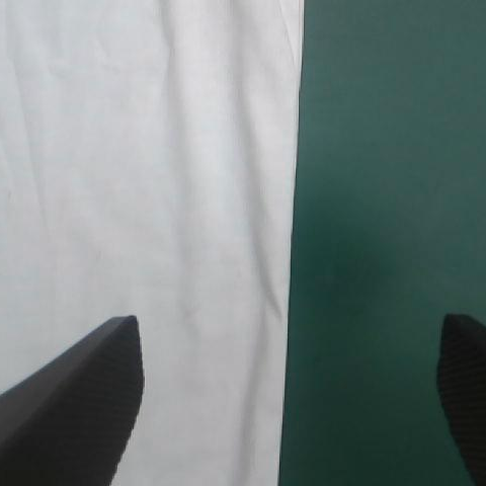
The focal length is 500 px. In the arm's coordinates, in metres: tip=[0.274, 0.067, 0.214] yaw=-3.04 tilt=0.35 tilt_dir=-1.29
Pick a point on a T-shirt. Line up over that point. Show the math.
T-shirt: pixel (110, 152)
Spot straight below the gripper: (300, 278)
Gap right in the image ≈ -0.097 m
Gap up in the image ≈ 0.062 m
Image right, in the arm's axes = (cos(yaw), sin(yaw)) = (cos(-3.04), sin(-3.04)) = (-0.995, -0.101)
Image up, in the arm's axes = (-sin(yaw), cos(yaw)) = (0.101, -0.995)
Move = gap right × image right + gap up × image up = -0.097 × (-0.995, -0.101) + 0.062 × (0.101, -0.995) = (0.103, -0.052) m
New position = tip + move = (0.274, 0.067) + (0.103, -0.052) = (0.377, 0.015) m
Distance to move = √(0.103² + (-0.052)²) = 0.115 m
Already lined up (within 0.02 m)? 0.115 ≥ 0.02, so no
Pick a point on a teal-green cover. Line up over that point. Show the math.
Teal-green cover: pixel (446, 152)
Spot straight below the gripper: (300, 278)
Gap right in the image ≈ 0.070 m
Gap up in the image ≈ 0.065 m
Image right, in the arm's axes = (cos(yaw), sin(yaw)) = (cos(-3.04), sin(-3.04)) = (-0.995, -0.101)
Image up, in the arm's axes = (-sin(yaw), cos(yaw)) = (0.101, -0.995)
Move = gap right × image right + gap up × image up = 0.070 × (-0.995, -0.101) + 0.065 × (0.101, -0.995) = (-0.063, -0.072) m
New position = tip + move = (0.274, 0.067) + (-0.063, -0.072) = (0.211, -0.005) m
Distance to move = √((-0.063)² + (-0.072)²) = 0.096 m
Already lined up (within 0.02 m)? 0.096 ≥ 0.02, so no
